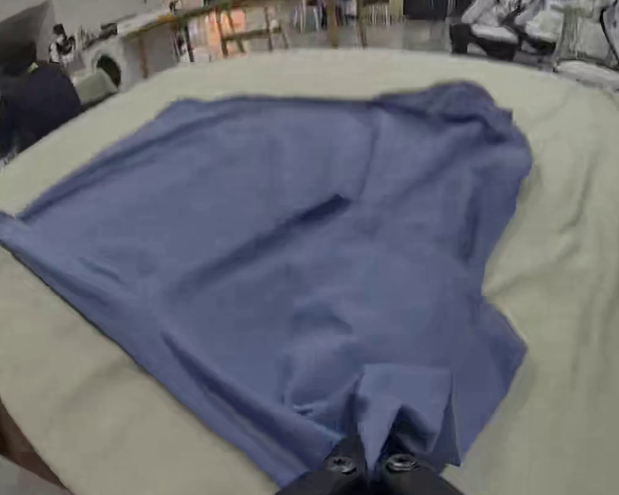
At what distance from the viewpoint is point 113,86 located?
1.90 meters

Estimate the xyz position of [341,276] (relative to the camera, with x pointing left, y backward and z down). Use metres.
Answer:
(-0.020, -0.210, 0.018)

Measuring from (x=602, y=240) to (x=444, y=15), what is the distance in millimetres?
8350

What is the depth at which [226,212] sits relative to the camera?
11.95 inches

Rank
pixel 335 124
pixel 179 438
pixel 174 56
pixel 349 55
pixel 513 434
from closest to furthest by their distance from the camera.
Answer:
1. pixel 513 434
2. pixel 179 438
3. pixel 335 124
4. pixel 349 55
5. pixel 174 56

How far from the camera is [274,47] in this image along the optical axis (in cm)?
293.0

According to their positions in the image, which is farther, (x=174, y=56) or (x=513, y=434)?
(x=174, y=56)

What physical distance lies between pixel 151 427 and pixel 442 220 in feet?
0.78

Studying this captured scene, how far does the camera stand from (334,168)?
328 millimetres

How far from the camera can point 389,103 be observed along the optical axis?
1.432 feet

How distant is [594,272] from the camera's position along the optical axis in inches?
7.59

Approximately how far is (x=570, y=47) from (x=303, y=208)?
4653 millimetres

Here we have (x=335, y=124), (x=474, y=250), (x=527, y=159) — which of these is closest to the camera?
(x=474, y=250)

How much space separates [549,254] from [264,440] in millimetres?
230

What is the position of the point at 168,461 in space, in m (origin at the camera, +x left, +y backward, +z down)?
(0.079, -0.149, 0.107)

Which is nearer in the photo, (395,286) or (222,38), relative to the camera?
(395,286)

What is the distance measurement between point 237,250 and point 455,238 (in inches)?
6.26

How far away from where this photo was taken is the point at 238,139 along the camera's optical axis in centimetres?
43.1

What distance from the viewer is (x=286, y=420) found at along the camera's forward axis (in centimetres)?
14.2

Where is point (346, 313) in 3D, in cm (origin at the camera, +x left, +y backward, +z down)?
(-2.0, -18.4, 3.6)

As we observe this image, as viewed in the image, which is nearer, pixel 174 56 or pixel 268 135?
pixel 268 135

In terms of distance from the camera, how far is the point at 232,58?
3.948 ft

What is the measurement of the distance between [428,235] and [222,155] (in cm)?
27.2
